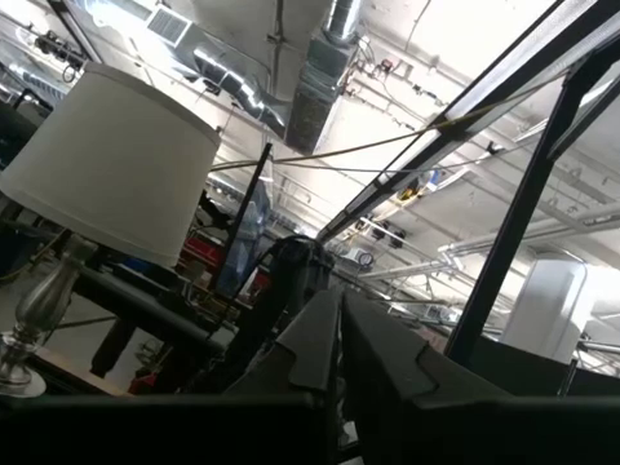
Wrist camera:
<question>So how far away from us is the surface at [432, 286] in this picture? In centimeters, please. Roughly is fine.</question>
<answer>Roughly 484 centimeters.</answer>
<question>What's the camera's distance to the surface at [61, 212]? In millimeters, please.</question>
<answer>Approximately 488 millimeters.</answer>
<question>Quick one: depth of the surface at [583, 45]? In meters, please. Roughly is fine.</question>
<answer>Depth: 1.52 meters.</answer>
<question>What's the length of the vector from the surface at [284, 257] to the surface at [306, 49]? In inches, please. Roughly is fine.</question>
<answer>Looks like 101 inches.</answer>
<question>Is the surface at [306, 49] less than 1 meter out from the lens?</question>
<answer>nope</answer>
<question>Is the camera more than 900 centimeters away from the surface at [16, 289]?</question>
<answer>nope</answer>
